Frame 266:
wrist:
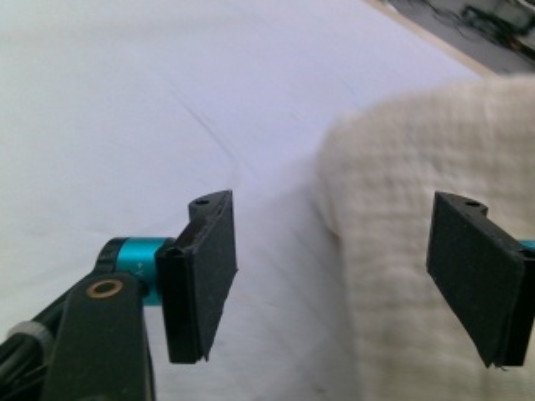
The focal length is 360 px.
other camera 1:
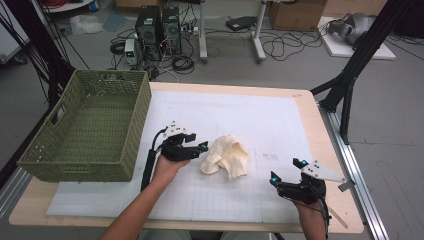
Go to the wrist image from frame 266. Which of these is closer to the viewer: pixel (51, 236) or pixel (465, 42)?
Weighing pixel (51, 236) against pixel (465, 42) for camera distance, the nearer is pixel (51, 236).
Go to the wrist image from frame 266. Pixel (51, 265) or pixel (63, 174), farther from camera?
Between pixel (51, 265) and pixel (63, 174), the one lying at greater depth is pixel (63, 174).
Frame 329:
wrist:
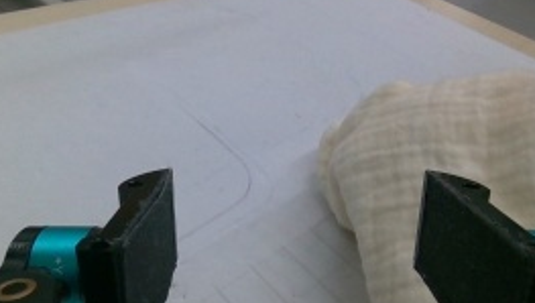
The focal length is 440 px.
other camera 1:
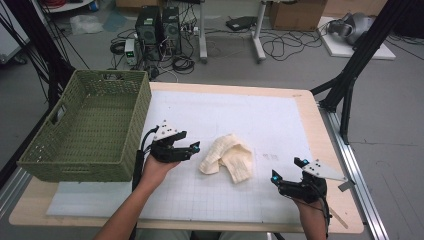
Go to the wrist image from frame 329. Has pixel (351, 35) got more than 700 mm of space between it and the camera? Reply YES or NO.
NO
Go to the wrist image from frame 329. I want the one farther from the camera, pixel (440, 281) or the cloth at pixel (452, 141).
Comparing the cloth at pixel (452, 141) and pixel (440, 281), the more distant object is the cloth at pixel (452, 141).
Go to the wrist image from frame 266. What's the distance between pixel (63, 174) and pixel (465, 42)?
A string stretched from pixel (63, 174) to pixel (465, 42) would measure 3111 mm.
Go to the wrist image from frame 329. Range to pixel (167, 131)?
The depth of pixel (167, 131) is 265 mm.
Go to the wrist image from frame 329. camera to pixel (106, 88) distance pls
The z-distance from the camera to pixel (106, 88) is 289 mm.
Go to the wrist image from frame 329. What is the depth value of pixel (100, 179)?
The photo places pixel (100, 179) at a depth of 226 mm.
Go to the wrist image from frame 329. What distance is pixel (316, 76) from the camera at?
Pixel (316, 76) is at a depth of 341 mm.
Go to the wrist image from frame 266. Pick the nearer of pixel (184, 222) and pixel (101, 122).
Between pixel (184, 222) and pixel (101, 122), the one closer to the camera is pixel (184, 222).
